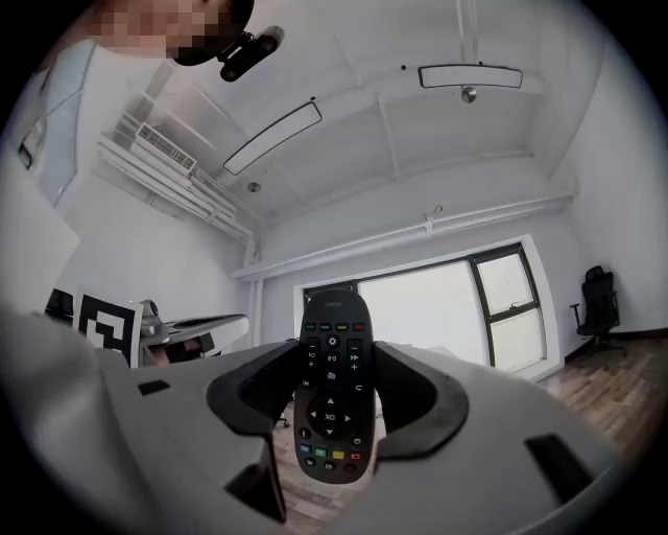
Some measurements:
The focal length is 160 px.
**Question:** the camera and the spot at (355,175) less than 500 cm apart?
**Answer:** Yes

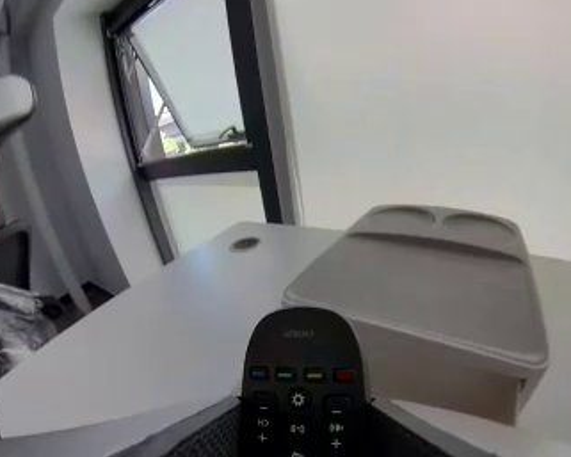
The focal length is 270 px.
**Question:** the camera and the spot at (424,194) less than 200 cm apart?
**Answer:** Yes

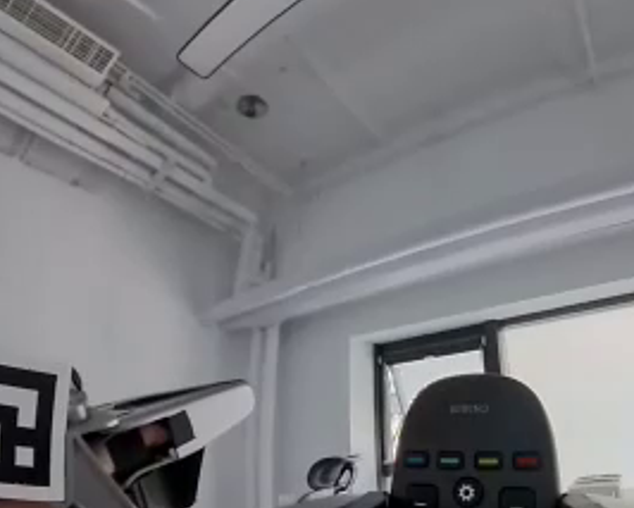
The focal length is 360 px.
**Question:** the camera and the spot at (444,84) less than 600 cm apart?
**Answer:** Yes

